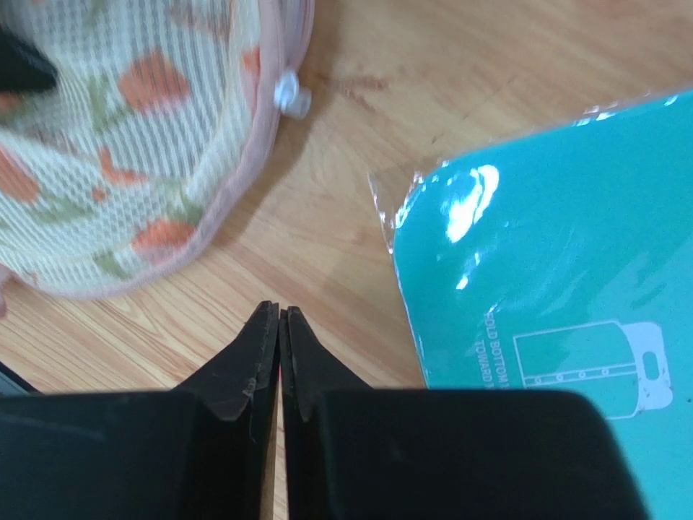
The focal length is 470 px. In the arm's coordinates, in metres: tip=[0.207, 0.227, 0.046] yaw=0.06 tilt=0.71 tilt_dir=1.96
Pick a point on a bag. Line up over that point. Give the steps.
Bag: pixel (73, 185)
Going straight down, the gripper lands at: (304, 283)
Gap right in the image ≈ -0.069 m
Gap up in the image ≈ 0.040 m
Image right, in the arm's axes = (cos(yaw), sin(yaw)) = (cos(0.06), sin(0.06)) = (0.998, 0.060)
Image up, in the arm's axes = (-sin(yaw), cos(yaw)) = (-0.060, 0.998)
Move = gap right × image right + gap up × image up = -0.069 × (0.998, 0.060) + 0.040 × (-0.060, 0.998) = (-0.071, 0.036) m
Goal = tip + move = (0.207, 0.227) + (-0.071, 0.036) = (0.136, 0.263) m
Distance to move = √((-0.071)² + 0.036²) = 0.080 m
Lined up already (within 0.02 m)? 0.080 ≥ 0.02, so no
